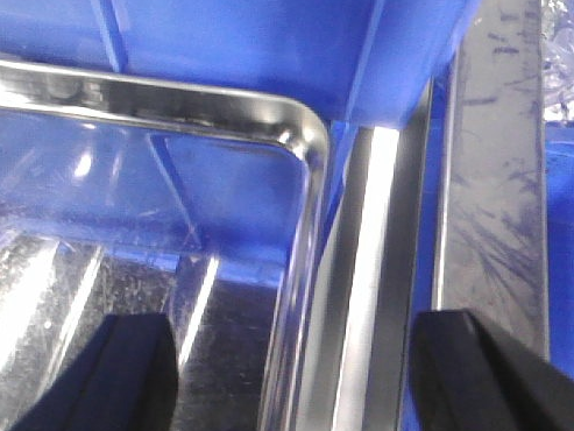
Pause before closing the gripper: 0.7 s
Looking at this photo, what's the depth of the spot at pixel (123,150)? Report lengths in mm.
approximately 263mm
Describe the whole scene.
Shiny metal with a raised, rounded rim fills much of the view, reflecting light and the blue around it. Bright blue surfaces show beyond the metal, and two dark, blurry gripper fingertips reach in from the bottom edge.
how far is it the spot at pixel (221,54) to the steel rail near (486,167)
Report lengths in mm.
approximately 113mm
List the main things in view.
Shiny metal rim, metal strips, blue surfaces, dark gripper fingertips
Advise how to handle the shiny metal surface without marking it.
Touch it gently with soft, clean fingertips.
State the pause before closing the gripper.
0.7 s
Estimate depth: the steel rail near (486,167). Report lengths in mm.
approximately 223mm
